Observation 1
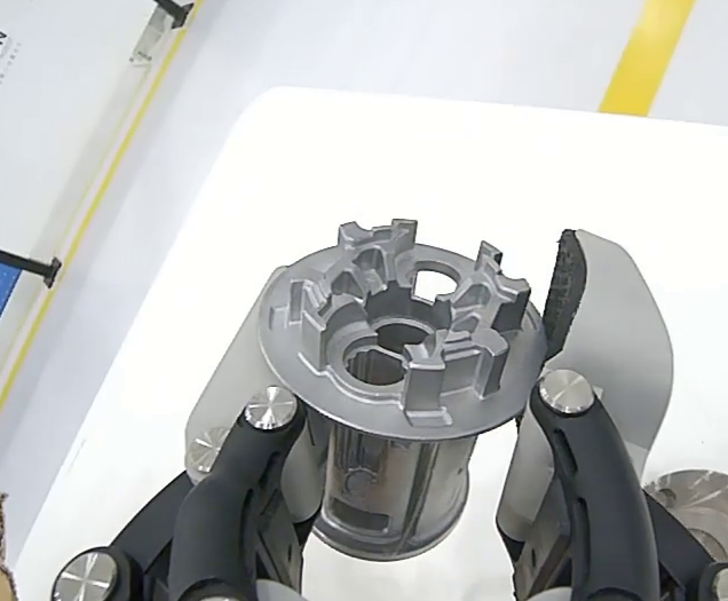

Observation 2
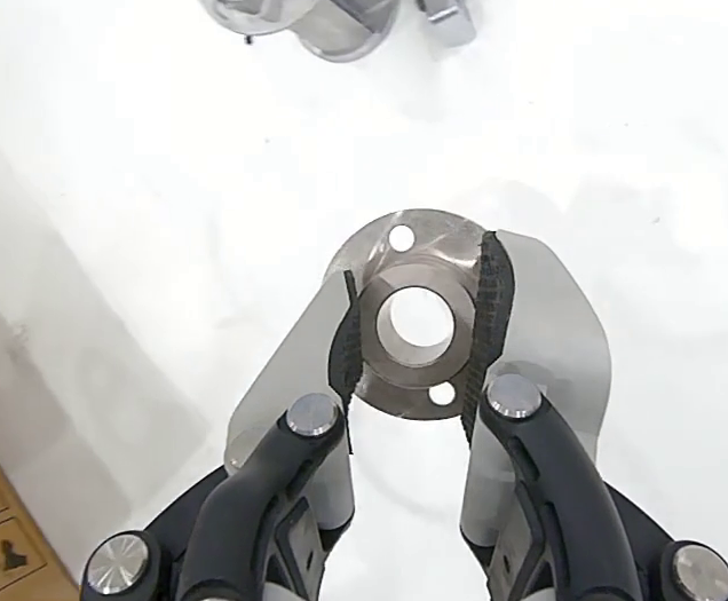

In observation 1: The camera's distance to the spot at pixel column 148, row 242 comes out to 2.12 metres.
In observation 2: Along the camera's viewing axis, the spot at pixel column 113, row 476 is 0.29 metres out.
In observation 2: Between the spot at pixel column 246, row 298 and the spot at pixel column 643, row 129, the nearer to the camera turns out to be the spot at pixel column 643, row 129.
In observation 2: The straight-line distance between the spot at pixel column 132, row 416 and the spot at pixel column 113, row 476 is 0.04 metres.
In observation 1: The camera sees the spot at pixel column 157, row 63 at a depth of 2.67 metres.
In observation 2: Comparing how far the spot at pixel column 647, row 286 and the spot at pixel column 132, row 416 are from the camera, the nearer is the spot at pixel column 647, row 286.
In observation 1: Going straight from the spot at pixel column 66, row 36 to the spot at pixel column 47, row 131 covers 0.42 metres.
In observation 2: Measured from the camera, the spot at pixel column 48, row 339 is 0.30 metres away.
